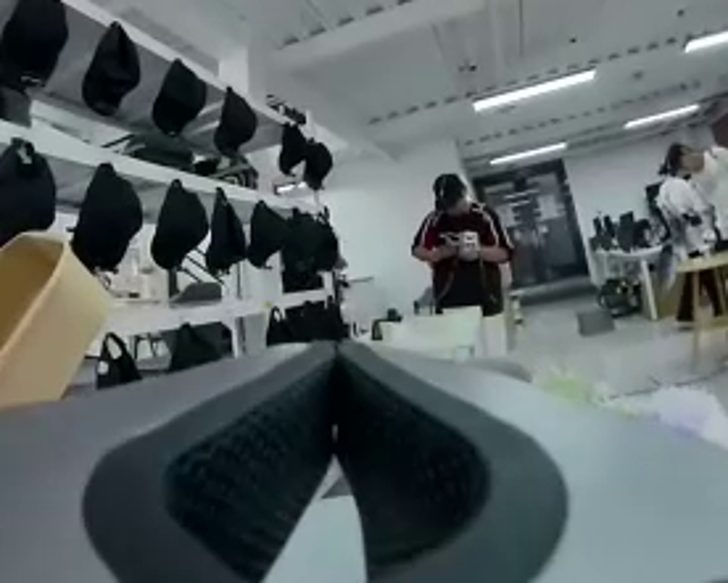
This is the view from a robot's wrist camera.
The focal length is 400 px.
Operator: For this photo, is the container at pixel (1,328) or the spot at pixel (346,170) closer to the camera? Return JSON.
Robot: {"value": "container at pixel (1,328)"}
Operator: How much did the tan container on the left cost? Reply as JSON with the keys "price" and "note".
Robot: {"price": null, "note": "The photo doesn't show what the container cost, so I can't tell."}
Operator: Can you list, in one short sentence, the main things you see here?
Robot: I see dark gripper jaws, white shelves with hanging black items, a tan container, people, ceiling lights and tables.
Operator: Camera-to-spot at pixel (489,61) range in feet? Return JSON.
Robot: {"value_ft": 11}
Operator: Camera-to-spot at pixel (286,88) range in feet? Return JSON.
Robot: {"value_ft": 9}
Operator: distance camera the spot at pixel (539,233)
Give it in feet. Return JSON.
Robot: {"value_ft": 16}
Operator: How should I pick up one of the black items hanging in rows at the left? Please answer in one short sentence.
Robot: Lift it gently off whatever holds it, taking care not to pull the neighbouring ones down.
